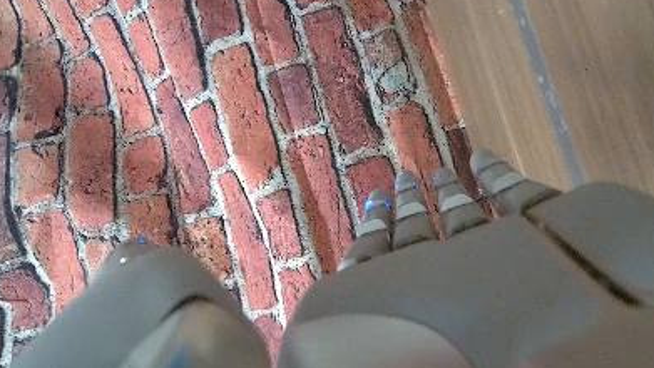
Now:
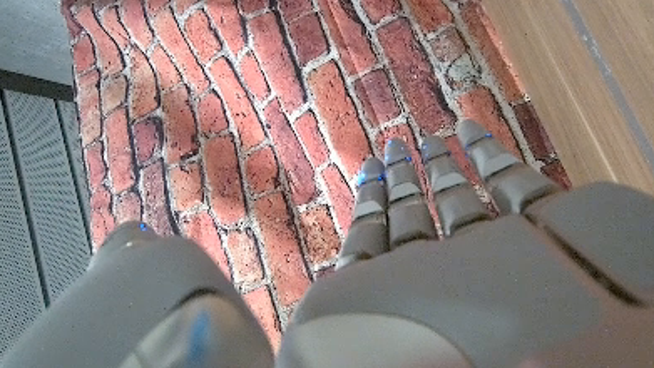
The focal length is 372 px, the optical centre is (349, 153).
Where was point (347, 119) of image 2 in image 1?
[254, 119]
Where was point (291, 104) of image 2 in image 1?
[188, 89]
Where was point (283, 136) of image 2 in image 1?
[176, 126]
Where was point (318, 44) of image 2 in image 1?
[230, 20]
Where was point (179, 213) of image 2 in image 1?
[22, 208]
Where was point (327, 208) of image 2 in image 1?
[221, 221]
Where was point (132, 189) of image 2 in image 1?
out of view
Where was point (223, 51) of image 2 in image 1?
[109, 6]
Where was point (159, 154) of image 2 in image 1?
[6, 127]
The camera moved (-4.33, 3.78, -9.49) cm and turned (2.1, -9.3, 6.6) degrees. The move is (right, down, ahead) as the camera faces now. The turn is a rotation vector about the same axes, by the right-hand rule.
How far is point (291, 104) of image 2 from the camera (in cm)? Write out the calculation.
Match in image 1: (188, 89)
Lens distortion: small
With the camera's turn undone = (188, 89) rotated by (-2.1, 9.3, -6.6) degrees = (251, 120)
Parallax in x = 251 - 291 = -40 px
Pixels from centre = 251 - 349 = -98 px
Depth = (focal length * move right - pixels from centre * move ahead) / parallax = (372 * (-4.33) - (-98) * (-9.49)) / (-40) = (-1610.76 - 930.02) / (-40) = -2540.78 / (-40) = 63.5 cm
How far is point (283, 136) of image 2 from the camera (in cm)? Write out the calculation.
Match in image 1: (176, 126)
Lens distortion: small
With the camera's turn undone = (176, 126) rotated by (-2.1, 9.3, -6.6) degrees = (244, 156)
Parallax in x = 244 - 283 = -39 px
Pixels from centre = 244 - 349 = -105 px
Depth = (focal length * move right - pixels from centre * move ahead) / parallax = (372 * (-4.33) - (-105) * (-9.49)) / (-39) = (-1610.76 - 996.45) / (-39) = -2607.21 / (-39) = 66.9 cm
